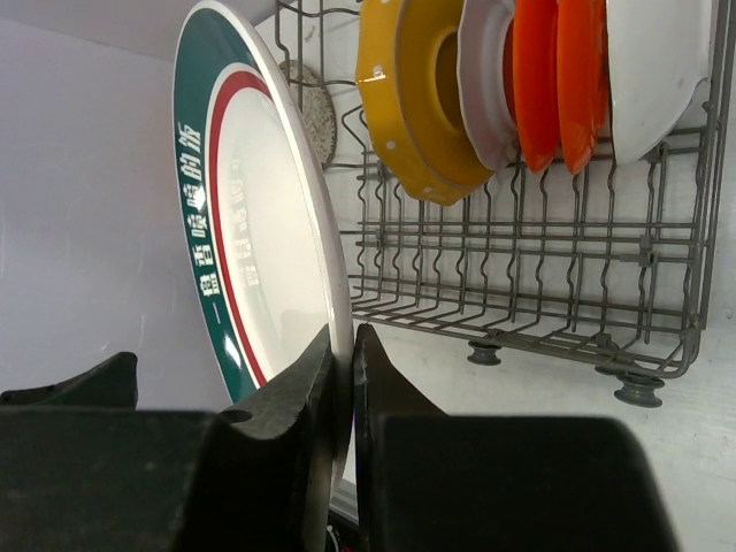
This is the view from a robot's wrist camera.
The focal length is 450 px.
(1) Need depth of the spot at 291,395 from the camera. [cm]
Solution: 8.5
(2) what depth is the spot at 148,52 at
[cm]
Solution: 76.5
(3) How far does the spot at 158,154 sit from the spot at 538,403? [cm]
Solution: 73.2
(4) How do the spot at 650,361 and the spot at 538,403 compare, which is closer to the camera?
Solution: spot at 650,361
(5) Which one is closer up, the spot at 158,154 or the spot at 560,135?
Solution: spot at 560,135
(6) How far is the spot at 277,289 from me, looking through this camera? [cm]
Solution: 22.0
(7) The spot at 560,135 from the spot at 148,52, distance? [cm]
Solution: 75.3
